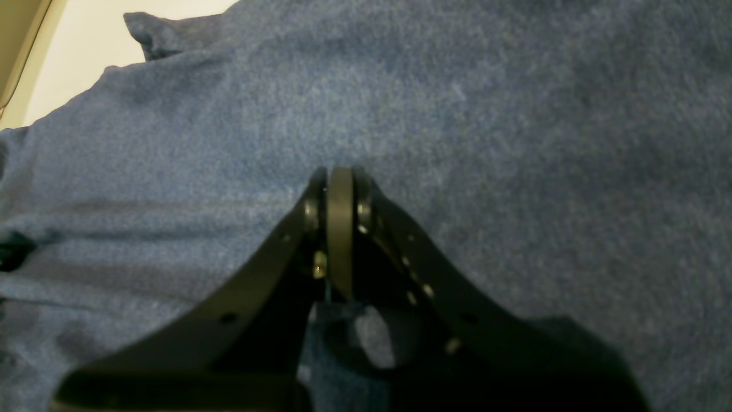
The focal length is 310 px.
Q: Depth of the t-shirt near (486,142) from the viewer?
[A] 0.07 m
[B] 0.04 m
[C] 0.12 m
A: C
Q: What is the distance between the camera and the spot at pixel (321,71)?
[A] 0.05 m
[B] 0.25 m
[C] 0.09 m
[D] 0.15 m
A: D
Q: Depth check: which is nearer the camera, the spot at pixel (243,305) or the spot at pixel (452,88)?
[A] the spot at pixel (452,88)
[B] the spot at pixel (243,305)
A: B
Q: Would you say the spot at pixel (722,197) lies more than 0.057 m from where the camera is?
[A] No
[B] Yes
A: B
Q: How far back from the lens is the spot at pixel (625,356)?
[A] 0.09 m
[B] 0.05 m
A: A
Q: distance camera the spot at pixel (678,130)
[A] 0.20 m
[B] 0.05 m
[C] 0.03 m
[D] 0.10 m
A: D
